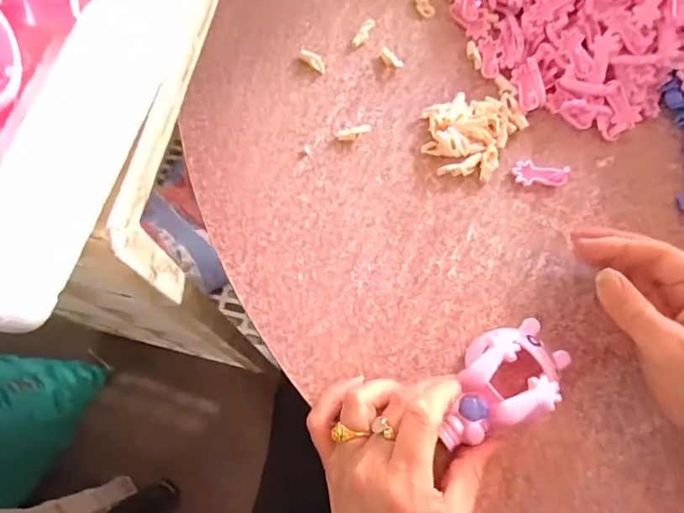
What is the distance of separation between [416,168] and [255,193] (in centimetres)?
12.5

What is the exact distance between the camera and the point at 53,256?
22.2 centimetres

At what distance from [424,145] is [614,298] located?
0.568 ft

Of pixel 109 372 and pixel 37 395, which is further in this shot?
pixel 109 372

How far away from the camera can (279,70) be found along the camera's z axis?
390 millimetres

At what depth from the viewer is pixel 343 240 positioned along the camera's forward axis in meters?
0.35

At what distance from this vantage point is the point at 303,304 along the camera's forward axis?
32.9 cm

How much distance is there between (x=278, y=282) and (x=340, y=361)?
7.0 centimetres

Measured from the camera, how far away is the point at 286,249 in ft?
1.12

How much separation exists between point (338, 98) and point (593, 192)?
0.21m

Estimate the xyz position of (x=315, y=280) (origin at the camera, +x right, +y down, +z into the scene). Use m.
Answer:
(-0.019, 0.017, 0.337)

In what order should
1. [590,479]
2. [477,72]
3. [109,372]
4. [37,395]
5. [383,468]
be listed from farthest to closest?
[109,372] > [37,395] > [477,72] > [590,479] > [383,468]

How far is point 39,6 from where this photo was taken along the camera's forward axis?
0.702 feet

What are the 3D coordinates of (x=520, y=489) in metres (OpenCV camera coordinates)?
(0.113, 0.148, 0.301)

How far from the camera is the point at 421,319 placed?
0.33 m

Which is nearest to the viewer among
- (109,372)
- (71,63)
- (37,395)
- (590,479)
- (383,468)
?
(71,63)

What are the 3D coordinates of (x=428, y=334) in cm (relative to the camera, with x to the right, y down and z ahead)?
(6.0, 5.4, 33.1)

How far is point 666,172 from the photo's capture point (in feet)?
1.26

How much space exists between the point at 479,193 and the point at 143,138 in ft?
0.79

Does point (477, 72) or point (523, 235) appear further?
point (477, 72)

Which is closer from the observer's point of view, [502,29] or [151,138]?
[151,138]

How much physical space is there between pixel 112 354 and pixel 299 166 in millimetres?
834

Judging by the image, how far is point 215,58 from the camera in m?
0.39
